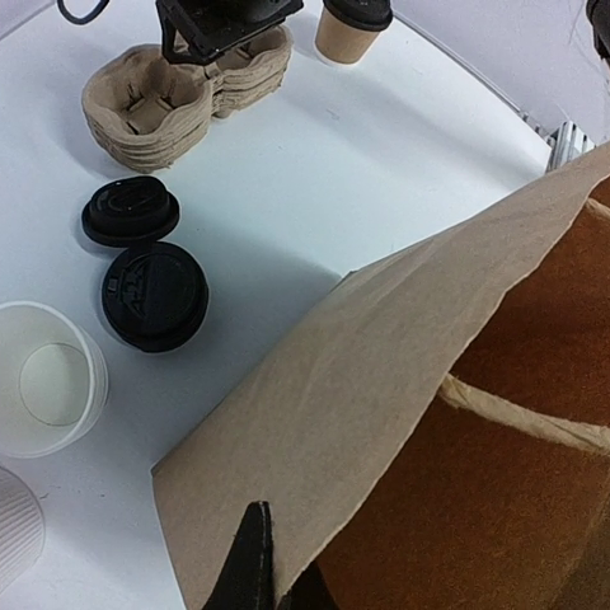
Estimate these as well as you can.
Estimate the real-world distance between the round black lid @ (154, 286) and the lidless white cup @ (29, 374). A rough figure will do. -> It's about 12 centimeters.
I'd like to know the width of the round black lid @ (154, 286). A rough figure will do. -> I'd put it at 9 centimeters.
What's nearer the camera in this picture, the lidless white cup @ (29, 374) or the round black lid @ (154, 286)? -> That's the lidless white cup.
